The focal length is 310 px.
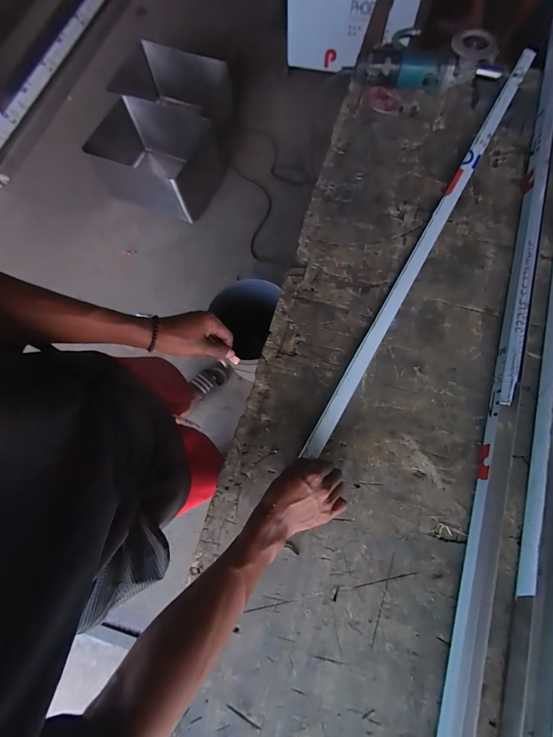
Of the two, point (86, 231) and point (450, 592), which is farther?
point (86, 231)

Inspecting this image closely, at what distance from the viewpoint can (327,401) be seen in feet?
1.810

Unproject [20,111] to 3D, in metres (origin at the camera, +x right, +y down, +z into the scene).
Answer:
(-1.463, -1.472, 1.789)

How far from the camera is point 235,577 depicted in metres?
0.368

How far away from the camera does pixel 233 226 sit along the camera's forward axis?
5.046 ft

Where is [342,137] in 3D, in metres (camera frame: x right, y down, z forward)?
(0.151, -0.526, 0.710)

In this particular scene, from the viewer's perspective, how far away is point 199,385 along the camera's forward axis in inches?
51.69

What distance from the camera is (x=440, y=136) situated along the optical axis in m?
0.717

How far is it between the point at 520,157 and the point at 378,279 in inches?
17.94

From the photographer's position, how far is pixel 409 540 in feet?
1.633

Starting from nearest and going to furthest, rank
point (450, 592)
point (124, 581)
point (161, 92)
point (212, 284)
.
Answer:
1. point (124, 581)
2. point (450, 592)
3. point (212, 284)
4. point (161, 92)

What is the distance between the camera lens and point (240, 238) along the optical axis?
1.539m

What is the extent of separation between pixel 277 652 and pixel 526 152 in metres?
1.074

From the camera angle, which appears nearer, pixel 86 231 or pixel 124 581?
pixel 124 581

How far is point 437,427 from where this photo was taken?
0.545 m

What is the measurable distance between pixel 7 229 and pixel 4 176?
289mm

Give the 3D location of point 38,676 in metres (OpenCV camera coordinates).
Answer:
(-0.154, 0.200, 0.203)

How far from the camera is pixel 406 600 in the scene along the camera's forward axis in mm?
476

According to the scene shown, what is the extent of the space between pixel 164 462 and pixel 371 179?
0.712 metres

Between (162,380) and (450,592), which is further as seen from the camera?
(162,380)

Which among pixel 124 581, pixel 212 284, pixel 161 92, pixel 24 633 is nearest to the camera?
pixel 24 633

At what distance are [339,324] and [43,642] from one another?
0.547m

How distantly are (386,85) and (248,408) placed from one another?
0.835 meters
